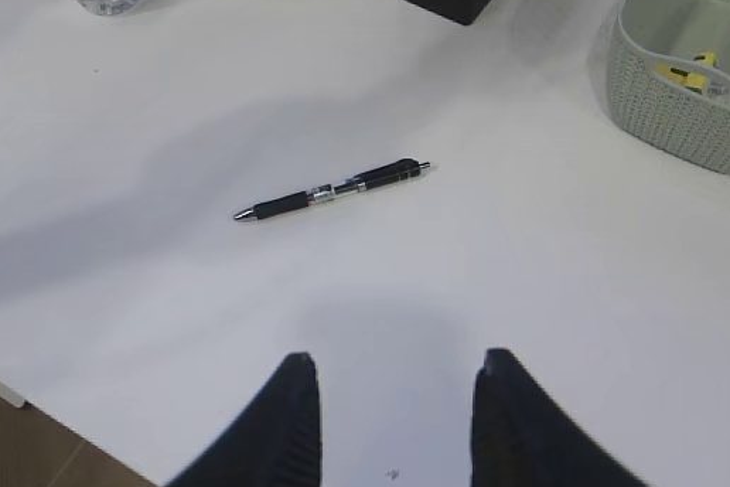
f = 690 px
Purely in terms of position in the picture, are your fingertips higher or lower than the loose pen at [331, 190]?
lower
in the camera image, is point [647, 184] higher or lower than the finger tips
higher
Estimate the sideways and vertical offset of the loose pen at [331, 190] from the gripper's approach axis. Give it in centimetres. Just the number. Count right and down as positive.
[-3.7, 11.2]
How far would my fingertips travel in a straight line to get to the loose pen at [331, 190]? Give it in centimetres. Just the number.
38.8
